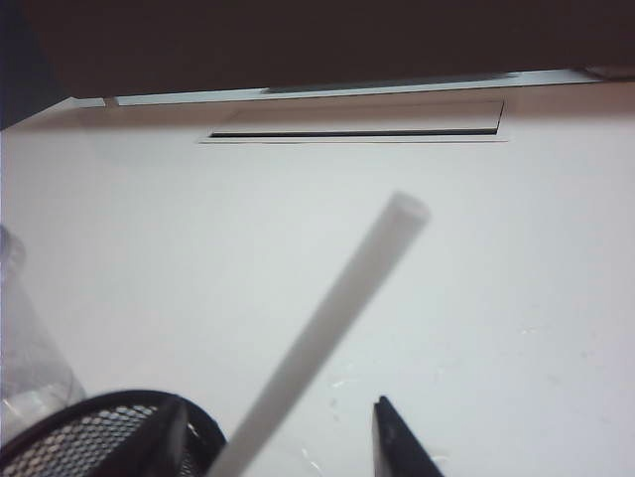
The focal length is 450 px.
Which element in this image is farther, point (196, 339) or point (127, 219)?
point (127, 219)

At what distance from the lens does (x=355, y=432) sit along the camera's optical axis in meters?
0.231

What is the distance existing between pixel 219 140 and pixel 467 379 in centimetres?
47.0

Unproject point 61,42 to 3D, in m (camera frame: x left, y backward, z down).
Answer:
(0.456, -0.787, -0.339)

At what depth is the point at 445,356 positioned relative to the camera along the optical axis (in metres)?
0.259

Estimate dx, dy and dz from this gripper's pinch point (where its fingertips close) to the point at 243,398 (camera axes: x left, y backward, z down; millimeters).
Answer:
(37, -165, 56)

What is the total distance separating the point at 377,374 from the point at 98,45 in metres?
0.763

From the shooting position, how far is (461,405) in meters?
0.232

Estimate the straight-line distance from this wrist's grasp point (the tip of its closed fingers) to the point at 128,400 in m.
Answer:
0.082

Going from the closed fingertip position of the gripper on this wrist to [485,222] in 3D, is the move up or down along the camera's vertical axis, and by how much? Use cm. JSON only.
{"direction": "up", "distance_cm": 4.9}

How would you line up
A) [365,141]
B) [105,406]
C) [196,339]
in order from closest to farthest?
[105,406]
[196,339]
[365,141]

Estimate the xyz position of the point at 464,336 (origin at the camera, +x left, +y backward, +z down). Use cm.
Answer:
(-8.4, -26.8, 5.9)

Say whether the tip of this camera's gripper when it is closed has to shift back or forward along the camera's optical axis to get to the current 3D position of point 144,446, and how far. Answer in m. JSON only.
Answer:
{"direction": "back", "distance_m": 0.017}

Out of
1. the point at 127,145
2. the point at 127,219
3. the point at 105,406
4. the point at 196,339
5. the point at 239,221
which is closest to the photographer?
the point at 105,406

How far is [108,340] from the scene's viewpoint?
0.323 metres

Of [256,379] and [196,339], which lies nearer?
[256,379]

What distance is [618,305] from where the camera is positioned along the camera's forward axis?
265 millimetres

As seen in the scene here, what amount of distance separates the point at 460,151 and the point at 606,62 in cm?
22.4

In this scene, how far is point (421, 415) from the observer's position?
0.232m

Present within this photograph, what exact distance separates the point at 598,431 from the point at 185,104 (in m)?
0.744

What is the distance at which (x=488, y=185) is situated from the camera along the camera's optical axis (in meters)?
0.396

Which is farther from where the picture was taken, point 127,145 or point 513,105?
point 127,145

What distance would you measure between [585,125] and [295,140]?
315 mm

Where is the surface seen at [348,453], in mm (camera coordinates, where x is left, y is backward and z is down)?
(-13, -222, 106)

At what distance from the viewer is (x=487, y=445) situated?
0.213 meters

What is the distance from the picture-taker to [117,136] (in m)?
0.699

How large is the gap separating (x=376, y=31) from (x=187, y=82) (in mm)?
335
